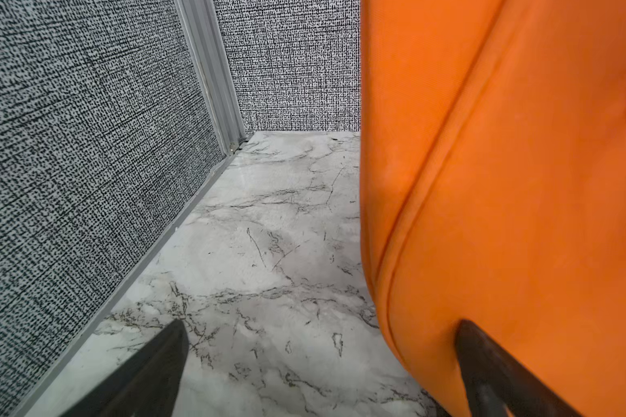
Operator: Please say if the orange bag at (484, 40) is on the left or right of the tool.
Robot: Right
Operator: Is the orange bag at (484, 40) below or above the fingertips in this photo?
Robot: Above
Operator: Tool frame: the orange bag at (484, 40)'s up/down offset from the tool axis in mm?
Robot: 86 millimeters up
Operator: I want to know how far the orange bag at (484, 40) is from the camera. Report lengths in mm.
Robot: 72 millimeters
